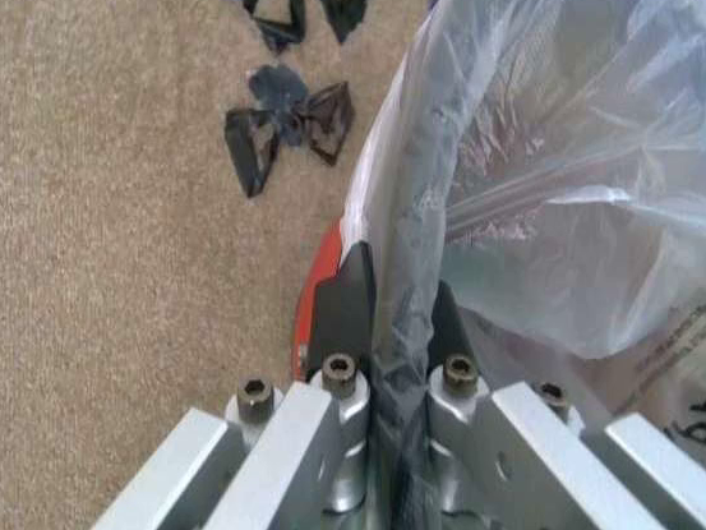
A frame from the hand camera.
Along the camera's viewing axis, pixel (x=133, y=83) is 35.1 cm out.
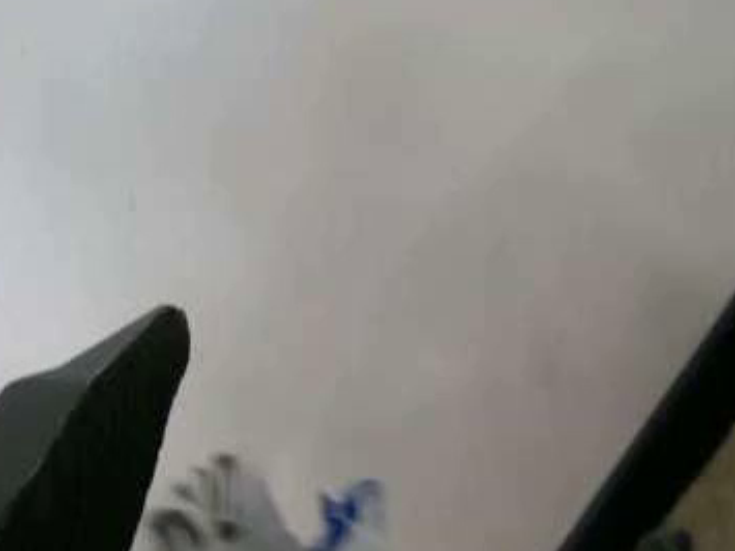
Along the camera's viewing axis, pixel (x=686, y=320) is 44.8 cm out.
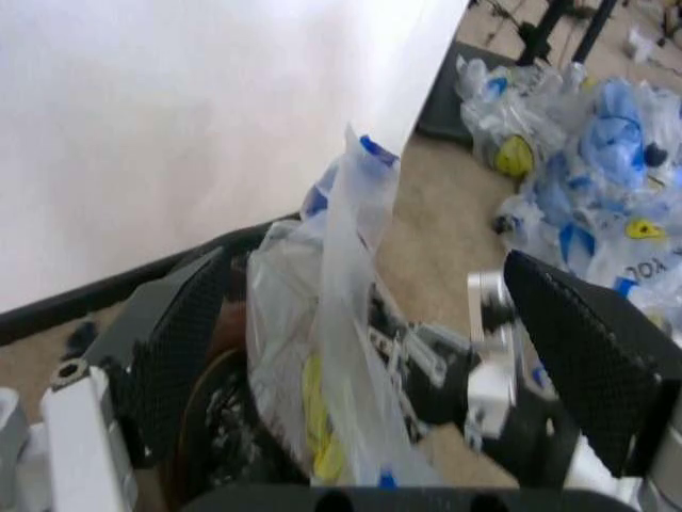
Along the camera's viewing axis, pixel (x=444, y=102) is 107.7 cm out.
